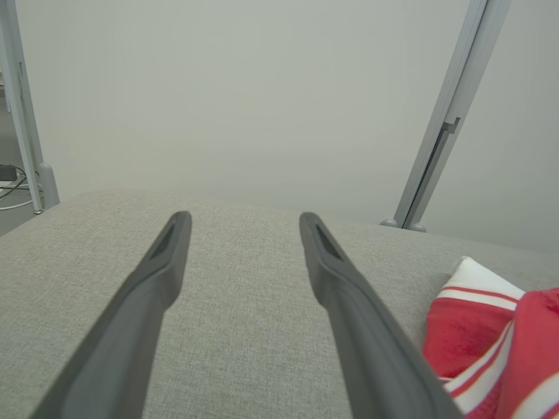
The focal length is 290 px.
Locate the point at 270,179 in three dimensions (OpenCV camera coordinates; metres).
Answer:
(-0.022, -0.075, 0.715)

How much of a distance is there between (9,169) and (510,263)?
153.9 centimetres

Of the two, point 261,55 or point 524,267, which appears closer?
point 524,267

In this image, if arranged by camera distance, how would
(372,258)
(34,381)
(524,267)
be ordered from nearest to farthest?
1. (34,381)
2. (372,258)
3. (524,267)

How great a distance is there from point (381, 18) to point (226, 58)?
31.7cm

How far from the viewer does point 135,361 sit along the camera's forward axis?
5.9cm

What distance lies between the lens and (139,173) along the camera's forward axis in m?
0.736

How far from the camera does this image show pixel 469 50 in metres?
0.569

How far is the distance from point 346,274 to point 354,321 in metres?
0.014

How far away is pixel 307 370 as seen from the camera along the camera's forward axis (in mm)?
210

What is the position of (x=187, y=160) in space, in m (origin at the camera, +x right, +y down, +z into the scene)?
(-0.234, -0.124, 0.710)

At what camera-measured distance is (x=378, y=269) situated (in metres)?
0.328

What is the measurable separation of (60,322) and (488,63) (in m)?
0.785

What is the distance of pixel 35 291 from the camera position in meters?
0.235

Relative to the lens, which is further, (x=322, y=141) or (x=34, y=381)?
(x=322, y=141)

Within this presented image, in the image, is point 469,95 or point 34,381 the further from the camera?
point 469,95

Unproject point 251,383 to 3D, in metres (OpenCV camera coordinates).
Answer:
(-0.019, 0.120, 0.196)

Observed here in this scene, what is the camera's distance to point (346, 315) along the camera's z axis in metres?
0.070

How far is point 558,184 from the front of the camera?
66.2 cm

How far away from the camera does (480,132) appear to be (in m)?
0.630

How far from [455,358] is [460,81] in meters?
0.580

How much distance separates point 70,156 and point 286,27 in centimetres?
65.4

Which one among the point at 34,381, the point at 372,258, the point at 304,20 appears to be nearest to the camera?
the point at 34,381
